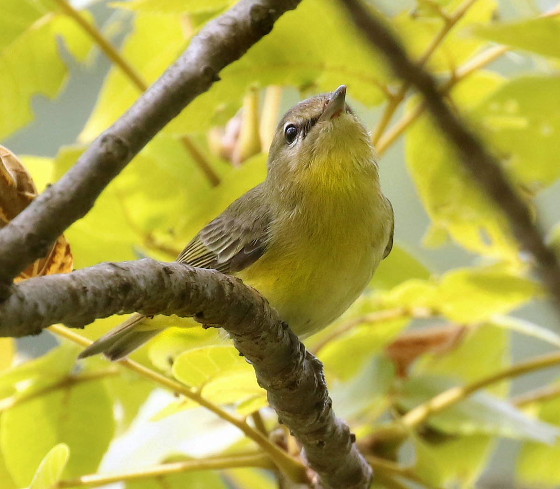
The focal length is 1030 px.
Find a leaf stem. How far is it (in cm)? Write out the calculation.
Location: (191, 394)
Edges: (56, 324), (305, 470)
Apparent size = √((305 − 56)² + (470 − 324)²) = 289 px
Real size ≈ 7.7 cm
Depth = focal length × real size / apparent size = 1030 × 7.7 / 289 = 27.4 cm
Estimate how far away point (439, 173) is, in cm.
32.9
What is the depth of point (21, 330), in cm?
17.6
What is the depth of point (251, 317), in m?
0.225
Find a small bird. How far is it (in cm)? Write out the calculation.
Location: (294, 226)
Edges: (111, 358), (373, 148)
Apparent size = √((373 − 111)² + (358 − 148)²) = 336 px
Real size ≈ 9.7 cm
Depth = focal length × real size / apparent size = 1030 × 9.7 / 336 = 29.7 cm
